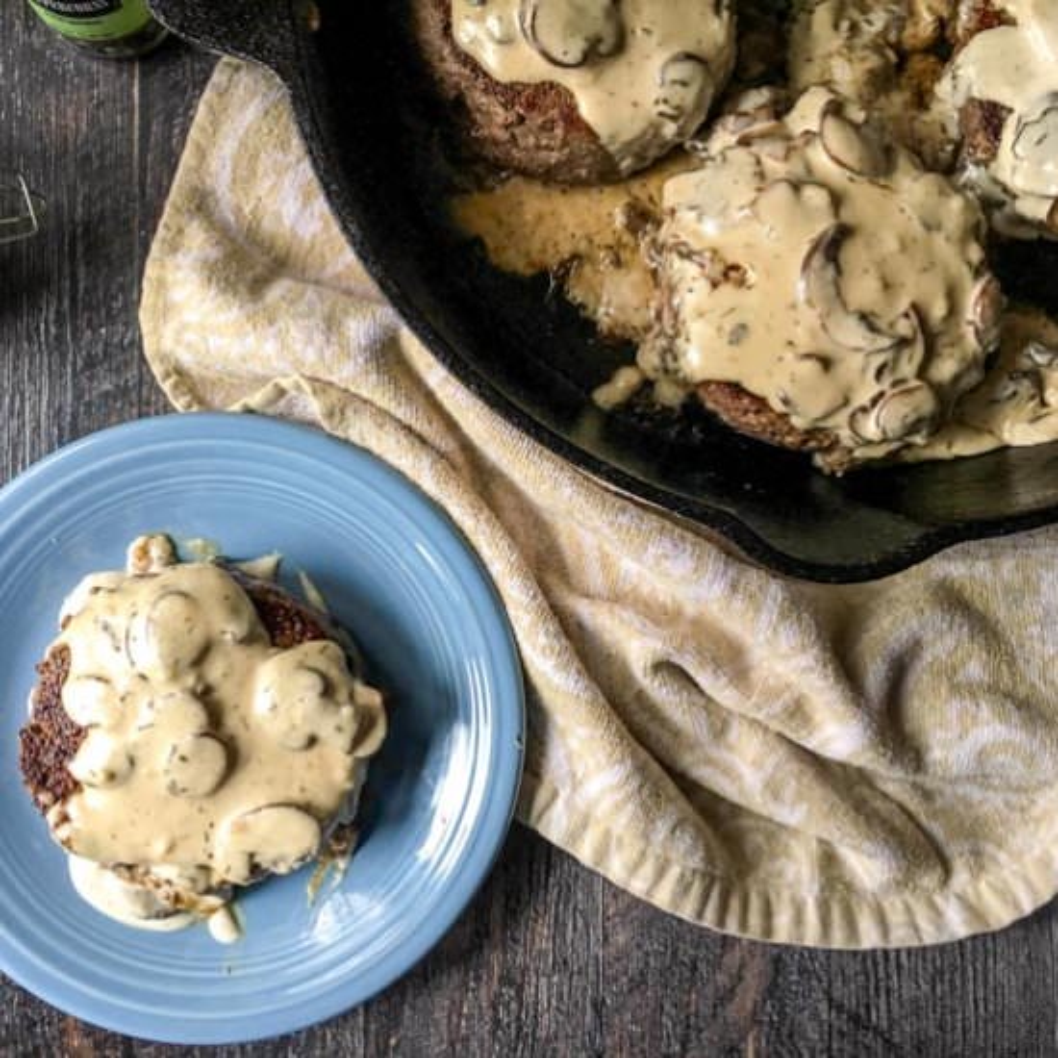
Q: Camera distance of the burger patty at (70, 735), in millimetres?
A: About 639mm.
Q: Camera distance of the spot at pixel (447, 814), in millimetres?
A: About 669mm.
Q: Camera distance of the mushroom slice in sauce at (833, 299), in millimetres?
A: About 602mm.
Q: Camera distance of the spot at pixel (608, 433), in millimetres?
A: About 657mm.
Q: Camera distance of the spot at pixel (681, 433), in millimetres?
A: About 658mm.
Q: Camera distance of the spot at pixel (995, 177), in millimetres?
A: About 635mm.
